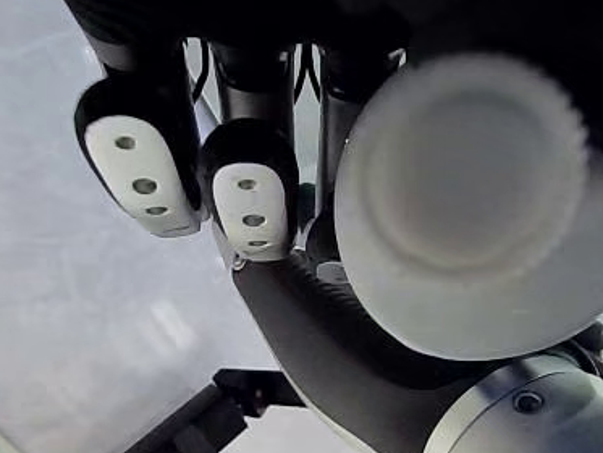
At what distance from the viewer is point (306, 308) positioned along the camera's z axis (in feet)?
0.419

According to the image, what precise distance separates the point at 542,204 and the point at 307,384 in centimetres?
8.8

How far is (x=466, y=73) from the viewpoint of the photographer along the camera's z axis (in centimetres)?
6.0

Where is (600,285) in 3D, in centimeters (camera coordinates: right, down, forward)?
(4.1, 0.8, 6.2)

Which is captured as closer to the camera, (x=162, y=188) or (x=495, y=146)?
(x=495, y=146)

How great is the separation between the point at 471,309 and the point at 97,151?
0.074 meters

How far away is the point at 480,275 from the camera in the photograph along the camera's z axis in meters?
0.068

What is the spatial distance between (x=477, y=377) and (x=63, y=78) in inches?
15.95

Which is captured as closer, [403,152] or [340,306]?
[403,152]

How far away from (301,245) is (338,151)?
0.110ft

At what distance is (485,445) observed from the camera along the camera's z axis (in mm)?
93

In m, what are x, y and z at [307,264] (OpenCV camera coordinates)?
(0.002, 0.010, 0.131)

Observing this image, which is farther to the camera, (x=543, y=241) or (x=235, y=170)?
(x=235, y=170)

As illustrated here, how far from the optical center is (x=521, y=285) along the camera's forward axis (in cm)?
6.6

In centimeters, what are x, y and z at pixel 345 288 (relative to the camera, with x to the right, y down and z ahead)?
(1.2, 1.7, 12.8)

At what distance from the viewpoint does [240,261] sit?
0.136m

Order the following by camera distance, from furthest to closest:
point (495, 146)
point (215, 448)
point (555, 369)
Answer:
point (215, 448), point (555, 369), point (495, 146)

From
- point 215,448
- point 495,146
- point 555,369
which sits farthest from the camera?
point 215,448

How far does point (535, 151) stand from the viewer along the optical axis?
0.058 m

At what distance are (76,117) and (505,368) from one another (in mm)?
98

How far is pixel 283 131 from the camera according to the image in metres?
0.110

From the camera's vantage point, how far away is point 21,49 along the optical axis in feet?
1.319
